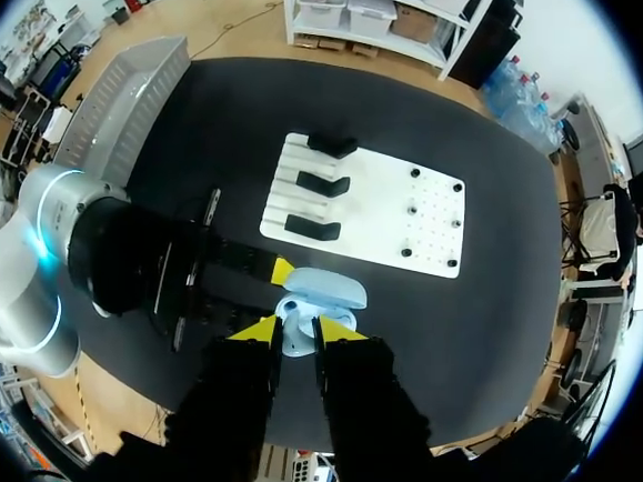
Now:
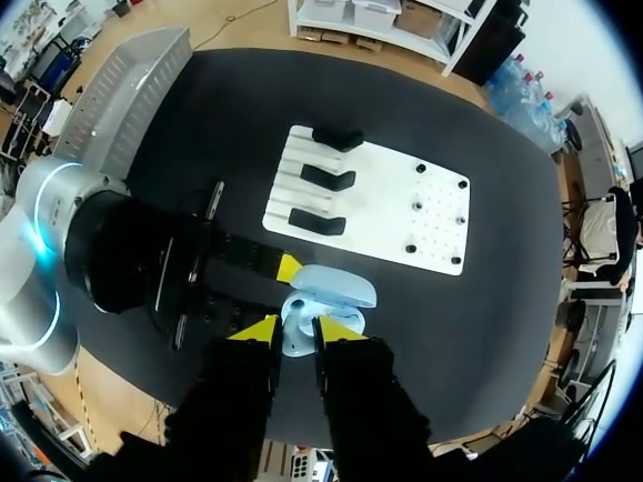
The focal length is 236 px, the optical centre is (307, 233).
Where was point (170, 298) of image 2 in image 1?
[168, 301]
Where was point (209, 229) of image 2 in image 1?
[206, 234]
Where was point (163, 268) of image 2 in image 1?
[162, 272]
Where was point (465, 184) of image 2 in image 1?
[460, 188]
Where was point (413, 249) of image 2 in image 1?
[409, 253]
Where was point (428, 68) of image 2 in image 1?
[424, 73]
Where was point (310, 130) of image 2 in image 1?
[305, 137]
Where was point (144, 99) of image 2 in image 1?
[143, 108]
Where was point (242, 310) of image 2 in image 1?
[238, 313]
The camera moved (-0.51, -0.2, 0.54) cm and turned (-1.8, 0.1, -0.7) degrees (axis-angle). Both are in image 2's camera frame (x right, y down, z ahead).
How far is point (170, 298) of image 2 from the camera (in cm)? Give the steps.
Match in image 1: (168, 301)
Lens distortion: too large to triangulate
Depth by eye ~ 14.3 cm
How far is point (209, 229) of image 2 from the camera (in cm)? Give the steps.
Match in image 1: (206, 234)
Lens distortion: too large to triangulate
Depth by eye ~ 15.2 cm
